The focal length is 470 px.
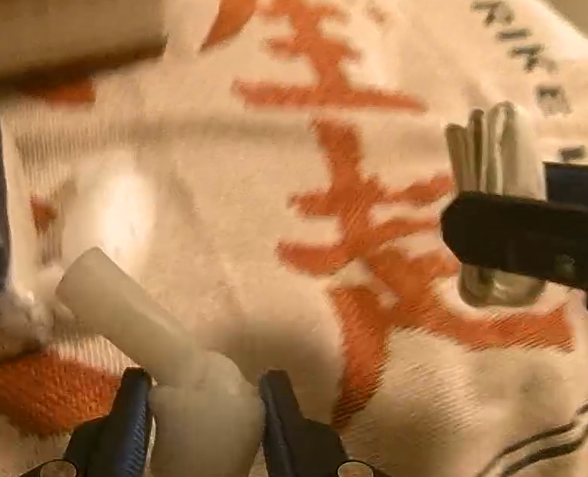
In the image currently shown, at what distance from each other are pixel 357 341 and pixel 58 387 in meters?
0.116

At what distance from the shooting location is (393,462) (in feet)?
0.504

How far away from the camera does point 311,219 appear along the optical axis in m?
0.230

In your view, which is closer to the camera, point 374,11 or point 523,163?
point 523,163

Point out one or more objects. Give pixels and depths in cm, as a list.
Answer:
- twisted white cotton strip (184, 371): 10.6 cm

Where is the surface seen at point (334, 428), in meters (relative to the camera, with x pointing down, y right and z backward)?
(0.066, 0.016, -0.157)

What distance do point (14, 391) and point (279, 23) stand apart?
0.925 feet

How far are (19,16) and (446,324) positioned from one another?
0.777 feet

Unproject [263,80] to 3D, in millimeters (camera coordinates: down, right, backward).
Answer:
(-94, -16, -272)

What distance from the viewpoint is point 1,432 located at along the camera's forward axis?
0.131m

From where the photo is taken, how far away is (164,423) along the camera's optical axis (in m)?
0.101

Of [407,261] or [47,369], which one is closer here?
[47,369]

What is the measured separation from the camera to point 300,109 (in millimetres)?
267

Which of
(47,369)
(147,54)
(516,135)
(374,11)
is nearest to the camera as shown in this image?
(516,135)

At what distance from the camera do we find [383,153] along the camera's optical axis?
0.273 metres

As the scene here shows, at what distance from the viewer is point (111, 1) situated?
198mm

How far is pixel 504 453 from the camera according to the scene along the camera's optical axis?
174 millimetres

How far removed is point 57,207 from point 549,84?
0.423 m
